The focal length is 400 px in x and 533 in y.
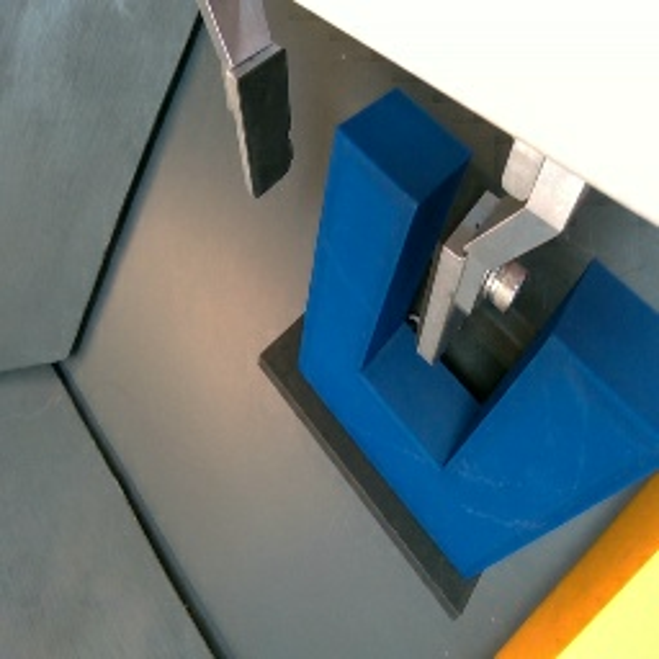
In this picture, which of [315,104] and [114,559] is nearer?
[315,104]

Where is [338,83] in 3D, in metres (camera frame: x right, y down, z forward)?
(0.009, -0.098, 0.213)

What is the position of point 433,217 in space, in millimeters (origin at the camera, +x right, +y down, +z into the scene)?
(34, -25, 121)

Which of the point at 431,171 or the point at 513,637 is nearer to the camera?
the point at 431,171

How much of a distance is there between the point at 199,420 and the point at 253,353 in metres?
0.06

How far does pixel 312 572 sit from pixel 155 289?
0.562 feet

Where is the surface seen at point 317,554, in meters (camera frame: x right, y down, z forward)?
(-0.002, 0.095, 0.225)

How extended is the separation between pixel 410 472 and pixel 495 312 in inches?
2.22

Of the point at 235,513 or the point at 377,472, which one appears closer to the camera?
the point at 377,472

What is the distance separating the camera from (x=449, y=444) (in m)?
0.15

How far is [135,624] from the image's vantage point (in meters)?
0.25

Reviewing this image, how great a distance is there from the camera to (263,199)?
0.23m

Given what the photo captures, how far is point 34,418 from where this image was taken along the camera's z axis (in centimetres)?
29.9

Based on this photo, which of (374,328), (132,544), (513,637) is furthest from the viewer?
(132,544)

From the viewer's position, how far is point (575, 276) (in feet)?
0.55

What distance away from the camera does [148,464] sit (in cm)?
28.1

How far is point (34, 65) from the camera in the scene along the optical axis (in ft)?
0.78

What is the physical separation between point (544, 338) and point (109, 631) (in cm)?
27.9

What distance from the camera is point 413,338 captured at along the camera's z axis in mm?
167

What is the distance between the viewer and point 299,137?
0.732 ft

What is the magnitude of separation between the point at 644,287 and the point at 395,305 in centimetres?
10.4

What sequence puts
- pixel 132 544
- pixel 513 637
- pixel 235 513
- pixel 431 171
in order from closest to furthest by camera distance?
pixel 431 171 < pixel 513 637 < pixel 235 513 < pixel 132 544

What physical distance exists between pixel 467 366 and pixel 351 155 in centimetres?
10.3
